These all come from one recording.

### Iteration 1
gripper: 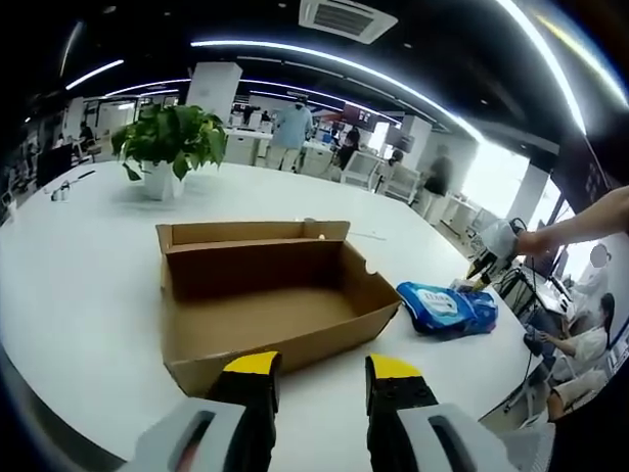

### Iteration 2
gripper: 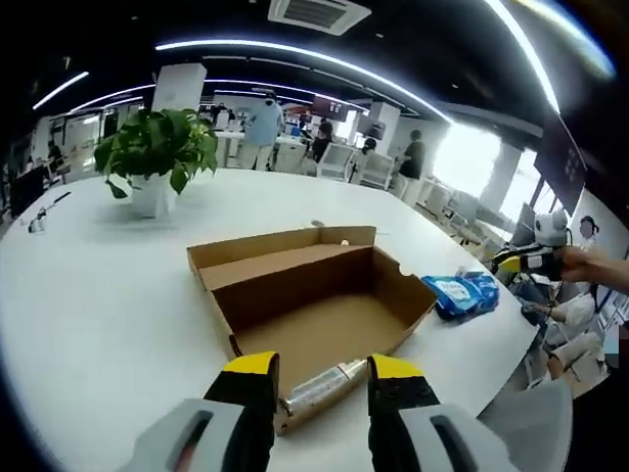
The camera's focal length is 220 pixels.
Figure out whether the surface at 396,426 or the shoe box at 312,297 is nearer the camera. The surface at 396,426
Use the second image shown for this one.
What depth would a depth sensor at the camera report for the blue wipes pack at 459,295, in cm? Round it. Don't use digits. Thirty-eight centimetres
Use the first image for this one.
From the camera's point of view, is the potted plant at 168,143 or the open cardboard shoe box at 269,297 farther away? The potted plant
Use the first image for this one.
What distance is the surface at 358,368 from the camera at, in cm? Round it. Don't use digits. Twenty-five centimetres
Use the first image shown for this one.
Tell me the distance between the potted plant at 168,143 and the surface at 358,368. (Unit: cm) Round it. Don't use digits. Sixty-two centimetres
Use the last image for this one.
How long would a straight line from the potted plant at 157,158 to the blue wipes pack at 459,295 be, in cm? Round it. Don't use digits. Seventy-three centimetres
